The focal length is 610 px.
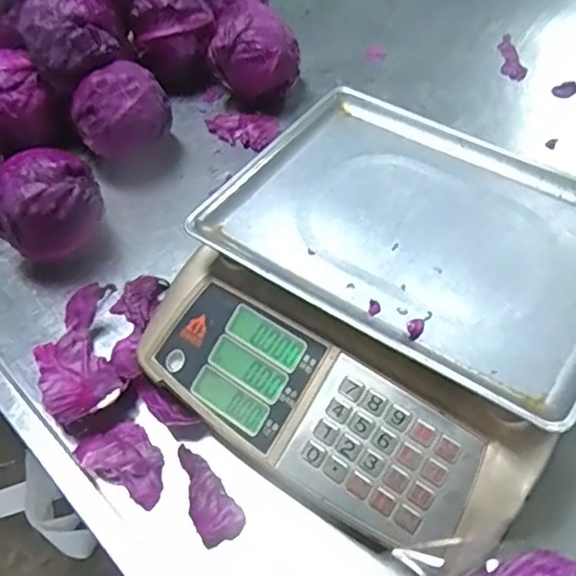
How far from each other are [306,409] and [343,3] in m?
0.709

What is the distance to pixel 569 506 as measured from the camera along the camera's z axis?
469 mm

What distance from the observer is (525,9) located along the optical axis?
0.900 m

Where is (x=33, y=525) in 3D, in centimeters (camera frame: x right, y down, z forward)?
(-53.2, 49.8, 125.2)

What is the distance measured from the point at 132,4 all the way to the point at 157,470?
22.59 inches

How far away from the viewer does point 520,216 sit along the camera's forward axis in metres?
0.515

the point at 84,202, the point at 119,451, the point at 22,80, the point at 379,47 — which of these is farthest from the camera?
the point at 379,47

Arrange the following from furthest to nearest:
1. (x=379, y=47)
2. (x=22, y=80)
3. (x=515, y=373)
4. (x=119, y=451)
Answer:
(x=379, y=47) → (x=22, y=80) → (x=119, y=451) → (x=515, y=373)

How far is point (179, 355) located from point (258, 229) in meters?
0.131

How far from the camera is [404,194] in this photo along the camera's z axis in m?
0.543

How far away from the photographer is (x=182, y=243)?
67.3 cm

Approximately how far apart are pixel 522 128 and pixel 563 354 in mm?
416

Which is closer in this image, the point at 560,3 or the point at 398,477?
the point at 398,477

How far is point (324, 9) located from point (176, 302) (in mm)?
605

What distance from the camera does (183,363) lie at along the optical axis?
0.532 m

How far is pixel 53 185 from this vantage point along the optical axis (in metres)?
0.596

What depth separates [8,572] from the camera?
4.022ft

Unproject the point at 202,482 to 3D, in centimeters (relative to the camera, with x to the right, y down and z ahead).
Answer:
(-7.1, 16.0, 49.5)

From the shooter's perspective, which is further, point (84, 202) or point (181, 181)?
point (181, 181)

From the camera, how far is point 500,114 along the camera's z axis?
77.7 centimetres

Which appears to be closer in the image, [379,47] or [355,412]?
[355,412]

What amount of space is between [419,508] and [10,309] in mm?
460

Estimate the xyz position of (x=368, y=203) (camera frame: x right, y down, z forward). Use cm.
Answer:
(7.2, -7.4, 53.9)
